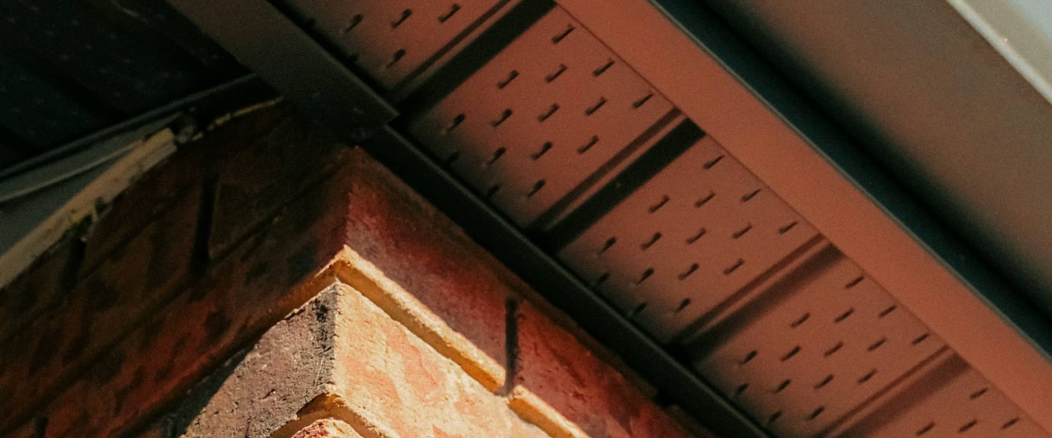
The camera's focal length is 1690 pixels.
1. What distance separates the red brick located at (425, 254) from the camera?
80 cm
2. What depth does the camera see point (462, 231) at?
84 cm
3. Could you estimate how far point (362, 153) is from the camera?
81 cm
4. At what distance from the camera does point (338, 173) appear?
80 cm
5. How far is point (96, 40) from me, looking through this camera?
89 cm
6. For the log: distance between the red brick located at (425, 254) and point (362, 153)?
6 cm
